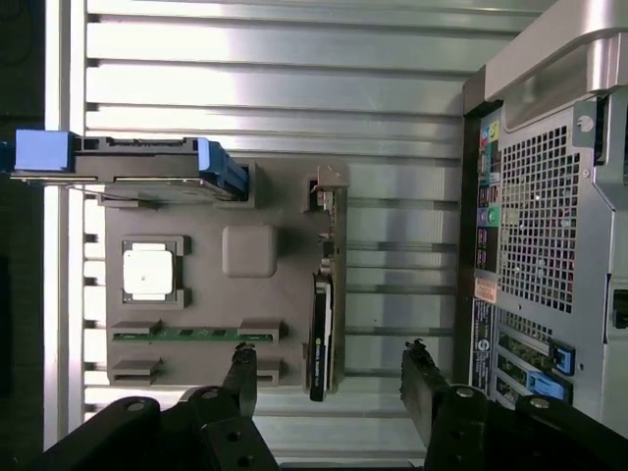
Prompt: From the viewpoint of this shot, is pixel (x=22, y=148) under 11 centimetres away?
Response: nope

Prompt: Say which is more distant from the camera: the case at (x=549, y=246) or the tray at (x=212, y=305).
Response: the tray

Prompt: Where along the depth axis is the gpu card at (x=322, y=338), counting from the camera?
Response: approx. 27.8 centimetres

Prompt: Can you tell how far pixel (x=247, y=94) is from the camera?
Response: approx. 35.1 centimetres

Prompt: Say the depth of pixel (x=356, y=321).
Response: approx. 36.0 centimetres

